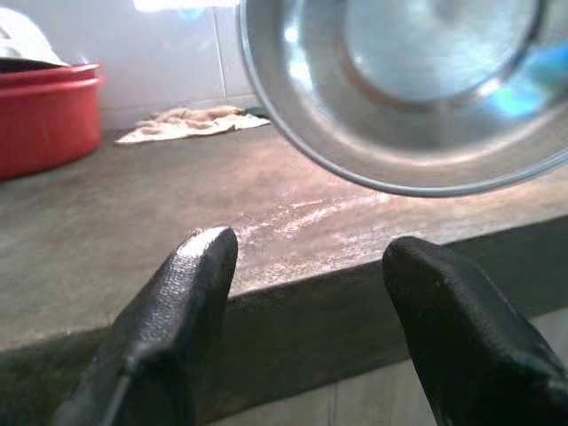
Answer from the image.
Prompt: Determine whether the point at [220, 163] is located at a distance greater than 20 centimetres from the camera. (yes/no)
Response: Yes.

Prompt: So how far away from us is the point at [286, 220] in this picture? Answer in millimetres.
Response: I'd estimate 202 millimetres.

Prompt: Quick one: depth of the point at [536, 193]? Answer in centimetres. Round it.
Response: About 19 centimetres.

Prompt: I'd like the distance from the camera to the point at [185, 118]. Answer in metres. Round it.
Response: Its depth is about 0.56 metres.

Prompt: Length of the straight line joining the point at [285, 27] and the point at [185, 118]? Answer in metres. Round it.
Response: Looks like 0.43 metres.

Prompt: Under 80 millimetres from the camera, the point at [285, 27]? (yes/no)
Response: No.

